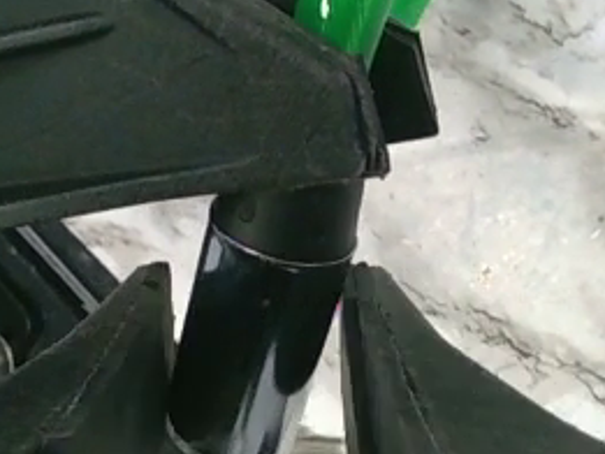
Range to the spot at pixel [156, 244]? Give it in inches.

15.2 in

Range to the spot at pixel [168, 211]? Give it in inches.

15.0 in

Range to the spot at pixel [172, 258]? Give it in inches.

15.1 in

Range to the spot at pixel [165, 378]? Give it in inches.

5.2 in

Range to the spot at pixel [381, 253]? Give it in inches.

13.2 in

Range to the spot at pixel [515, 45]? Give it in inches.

11.9 in

